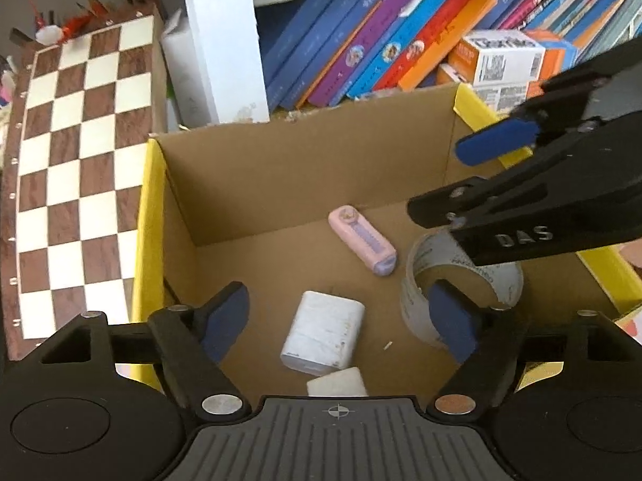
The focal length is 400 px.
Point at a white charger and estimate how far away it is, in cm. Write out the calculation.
Position in the image: (323, 331)
Edges: (291, 325), (356, 344)
Apparent span = √((356 − 291)² + (344 − 325)²) = 68 px
Physical span ≈ 4.4 cm
Distance = focal length × physical span / apparent span = 400 × 4.4 / 68 = 25.9 cm
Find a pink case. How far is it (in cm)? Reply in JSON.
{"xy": [363, 240], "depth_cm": 31.5}
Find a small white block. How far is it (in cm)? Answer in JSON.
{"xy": [337, 384], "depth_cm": 19.5}
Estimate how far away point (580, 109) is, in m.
0.155
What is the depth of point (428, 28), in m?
0.379
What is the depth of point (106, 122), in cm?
26.0
